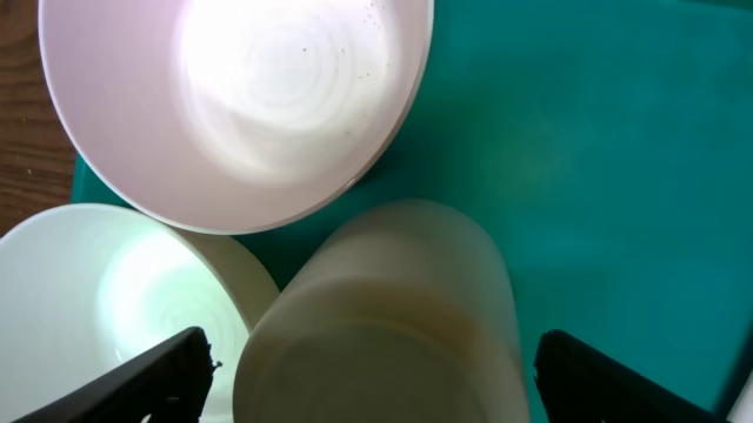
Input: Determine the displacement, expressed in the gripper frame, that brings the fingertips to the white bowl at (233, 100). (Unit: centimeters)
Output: Left 5.6 centimeters, then up 4.8 centimeters, then forward 8.3 centimeters
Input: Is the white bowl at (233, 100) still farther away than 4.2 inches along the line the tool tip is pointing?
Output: No
